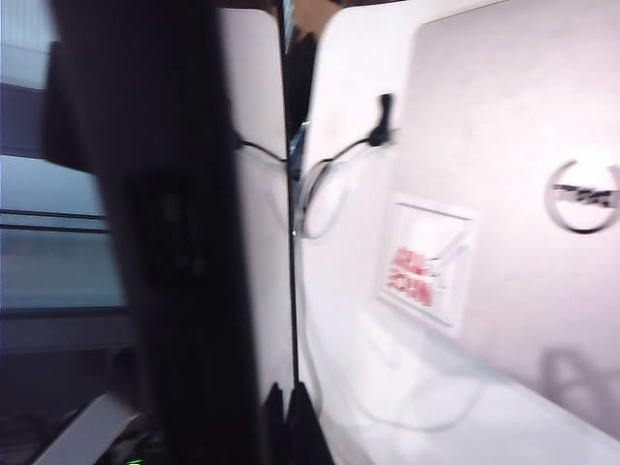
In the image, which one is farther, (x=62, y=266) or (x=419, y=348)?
(x=62, y=266)

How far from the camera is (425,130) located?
33.4 centimetres

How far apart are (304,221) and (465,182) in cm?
27.1

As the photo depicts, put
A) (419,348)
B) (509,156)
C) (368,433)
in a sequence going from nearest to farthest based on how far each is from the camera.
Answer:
(509,156), (419,348), (368,433)

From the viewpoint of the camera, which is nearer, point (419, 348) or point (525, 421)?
point (525, 421)

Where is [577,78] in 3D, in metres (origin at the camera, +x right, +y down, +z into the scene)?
(0.139, -0.081, 0.234)

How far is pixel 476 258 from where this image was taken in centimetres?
28.9

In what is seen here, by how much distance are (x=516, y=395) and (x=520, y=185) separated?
132 mm

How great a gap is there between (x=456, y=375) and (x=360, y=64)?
0.310 metres

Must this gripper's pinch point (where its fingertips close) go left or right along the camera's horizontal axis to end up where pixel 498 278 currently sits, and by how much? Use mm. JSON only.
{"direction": "right", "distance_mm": 122}

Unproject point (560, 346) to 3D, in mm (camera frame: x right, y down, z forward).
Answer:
(131, 62, 238)

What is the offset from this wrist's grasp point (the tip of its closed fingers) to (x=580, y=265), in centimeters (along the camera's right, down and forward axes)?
(14.6, -1.9, 13.4)

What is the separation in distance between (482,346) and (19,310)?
125.59 inches

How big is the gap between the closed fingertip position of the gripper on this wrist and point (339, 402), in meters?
0.388

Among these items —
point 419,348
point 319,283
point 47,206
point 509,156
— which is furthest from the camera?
point 47,206

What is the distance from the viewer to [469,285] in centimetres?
29.3

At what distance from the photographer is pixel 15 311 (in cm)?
275.2

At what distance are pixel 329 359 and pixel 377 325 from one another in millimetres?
97

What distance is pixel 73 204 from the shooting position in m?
2.649

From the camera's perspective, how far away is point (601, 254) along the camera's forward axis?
0.724 ft

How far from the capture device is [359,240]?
43.9 cm

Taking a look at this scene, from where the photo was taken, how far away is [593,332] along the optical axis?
0.223 metres

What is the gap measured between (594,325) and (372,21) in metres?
0.344

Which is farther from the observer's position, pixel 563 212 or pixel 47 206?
pixel 47 206

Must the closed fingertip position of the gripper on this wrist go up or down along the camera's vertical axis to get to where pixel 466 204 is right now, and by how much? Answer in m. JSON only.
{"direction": "up", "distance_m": 0.055}

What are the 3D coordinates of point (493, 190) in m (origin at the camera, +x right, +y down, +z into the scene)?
(0.112, -0.026, 0.278)

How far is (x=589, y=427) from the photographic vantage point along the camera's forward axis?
0.239 meters
